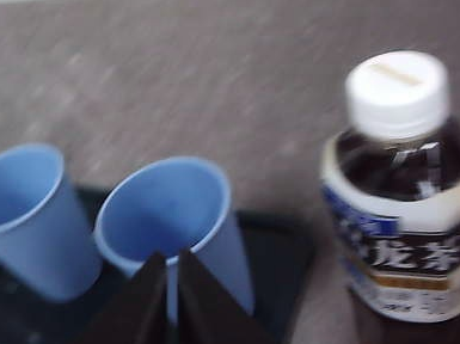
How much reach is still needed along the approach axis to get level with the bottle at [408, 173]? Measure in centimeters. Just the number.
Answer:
6.7
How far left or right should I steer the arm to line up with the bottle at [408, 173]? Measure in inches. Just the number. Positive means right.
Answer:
3.2
